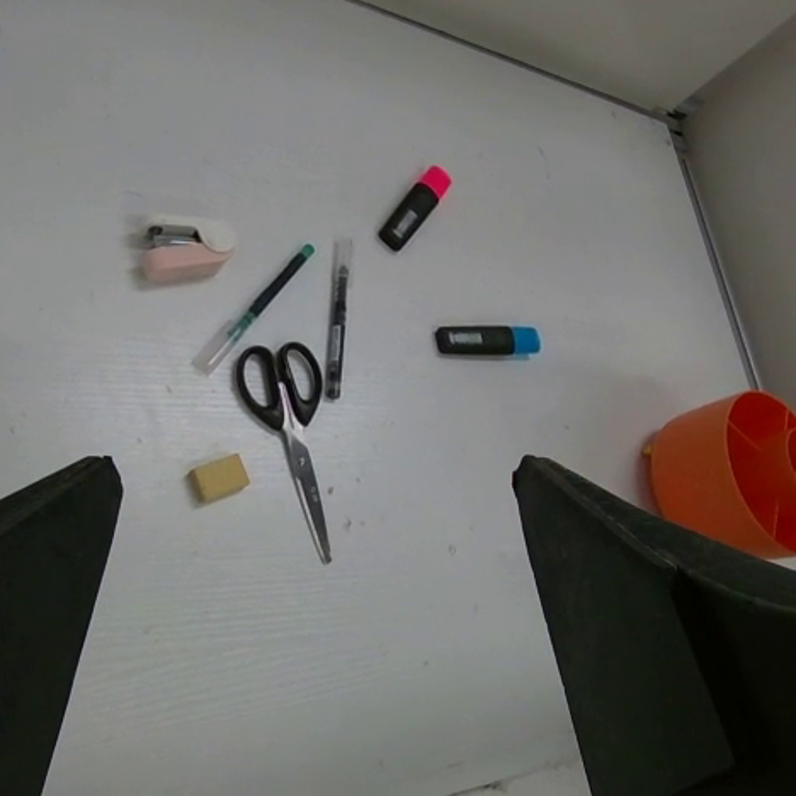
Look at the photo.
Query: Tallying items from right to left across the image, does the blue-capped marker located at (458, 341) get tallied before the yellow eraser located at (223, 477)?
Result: yes
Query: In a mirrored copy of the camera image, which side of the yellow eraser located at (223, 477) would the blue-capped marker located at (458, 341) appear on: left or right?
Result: left
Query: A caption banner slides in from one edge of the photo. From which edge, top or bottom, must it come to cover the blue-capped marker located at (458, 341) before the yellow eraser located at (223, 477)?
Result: top
